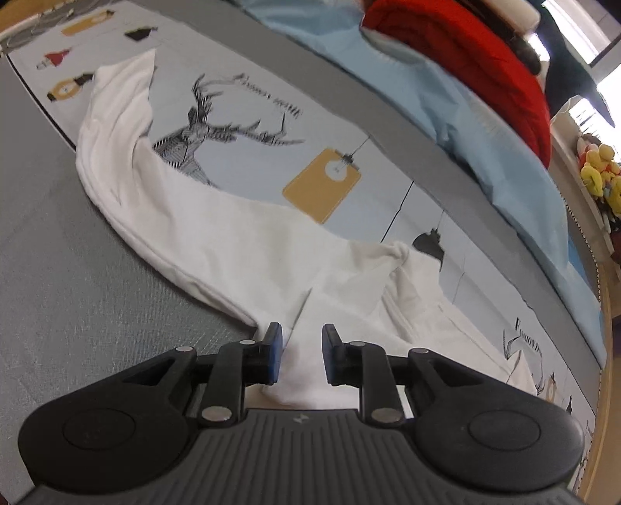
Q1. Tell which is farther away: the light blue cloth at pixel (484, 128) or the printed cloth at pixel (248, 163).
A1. the light blue cloth

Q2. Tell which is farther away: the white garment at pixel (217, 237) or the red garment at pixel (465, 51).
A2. the red garment

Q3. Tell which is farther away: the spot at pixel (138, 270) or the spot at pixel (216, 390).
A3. the spot at pixel (138, 270)

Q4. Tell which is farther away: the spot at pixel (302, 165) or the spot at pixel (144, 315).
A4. the spot at pixel (302, 165)

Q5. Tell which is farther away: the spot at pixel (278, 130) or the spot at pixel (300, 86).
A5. the spot at pixel (300, 86)

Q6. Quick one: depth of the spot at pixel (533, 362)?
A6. ~39.0 centimetres

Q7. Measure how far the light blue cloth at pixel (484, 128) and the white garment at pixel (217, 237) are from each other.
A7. ~56.8 centimetres

